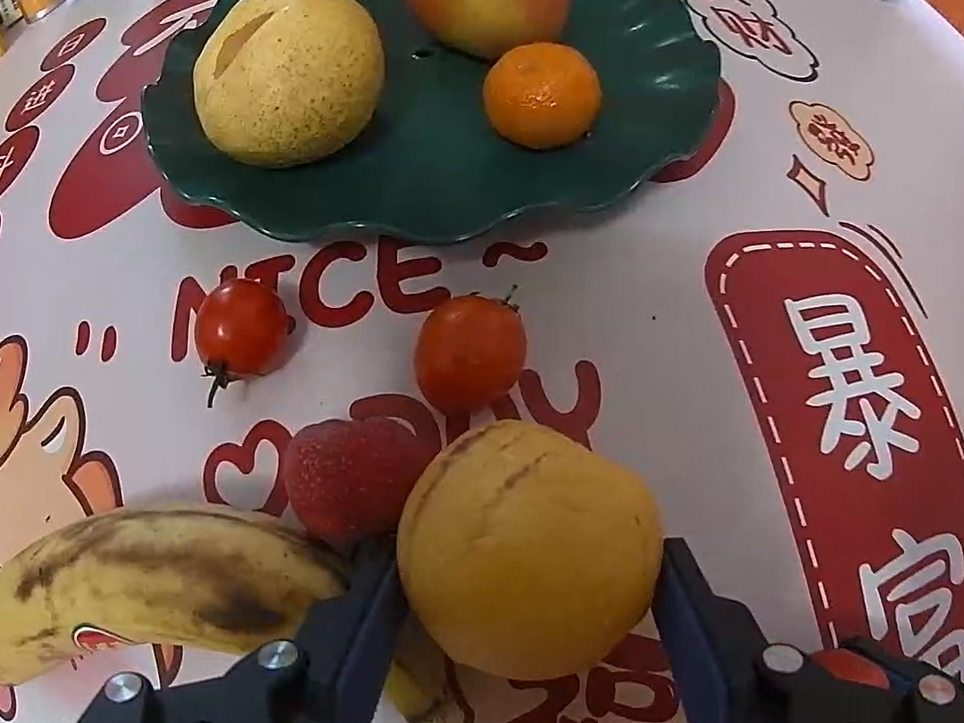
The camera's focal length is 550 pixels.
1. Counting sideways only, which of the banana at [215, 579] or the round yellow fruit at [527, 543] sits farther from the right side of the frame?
the banana
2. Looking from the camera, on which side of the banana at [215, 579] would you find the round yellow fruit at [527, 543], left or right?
right
